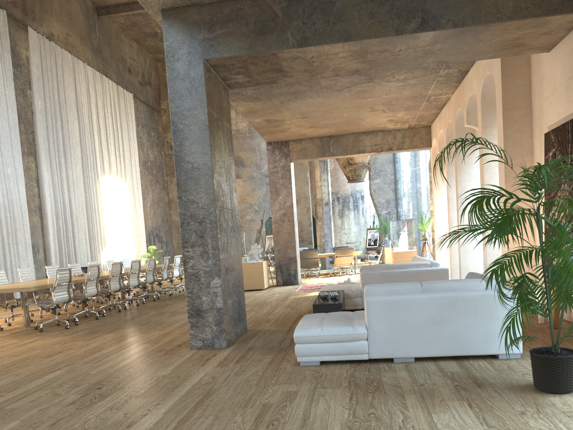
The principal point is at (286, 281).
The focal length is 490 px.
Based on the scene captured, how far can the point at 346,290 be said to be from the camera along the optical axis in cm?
783

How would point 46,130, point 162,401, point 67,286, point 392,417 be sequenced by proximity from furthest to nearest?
point 46,130
point 67,286
point 162,401
point 392,417

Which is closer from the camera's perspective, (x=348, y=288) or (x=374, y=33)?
(x=374, y=33)

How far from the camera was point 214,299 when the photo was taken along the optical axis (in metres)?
5.70

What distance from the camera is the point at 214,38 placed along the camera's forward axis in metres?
5.44

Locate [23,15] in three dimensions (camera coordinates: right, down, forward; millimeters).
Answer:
(-8502, -8590, 15915)

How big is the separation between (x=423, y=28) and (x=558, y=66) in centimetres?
187

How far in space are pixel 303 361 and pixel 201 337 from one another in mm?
1601

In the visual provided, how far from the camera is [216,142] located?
5.82 m

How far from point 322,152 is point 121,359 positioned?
899cm

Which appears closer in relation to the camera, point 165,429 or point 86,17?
point 165,429

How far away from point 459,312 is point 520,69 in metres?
4.19

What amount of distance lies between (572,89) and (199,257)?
4577mm

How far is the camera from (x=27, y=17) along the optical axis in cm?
1611

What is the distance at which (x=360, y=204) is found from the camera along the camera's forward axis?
2628cm

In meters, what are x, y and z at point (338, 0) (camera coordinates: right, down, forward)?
(0.55, -2.98, 5.23)

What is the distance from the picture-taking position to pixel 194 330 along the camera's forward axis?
577 centimetres

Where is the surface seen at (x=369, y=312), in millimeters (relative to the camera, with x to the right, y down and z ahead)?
(765, 287, 4525)

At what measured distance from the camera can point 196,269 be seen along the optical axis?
18.7ft

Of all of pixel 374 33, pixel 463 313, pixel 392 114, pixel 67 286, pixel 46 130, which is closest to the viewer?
pixel 463 313

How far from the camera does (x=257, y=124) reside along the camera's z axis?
11.0 meters

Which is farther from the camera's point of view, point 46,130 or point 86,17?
point 86,17

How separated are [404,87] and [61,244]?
12.8 m
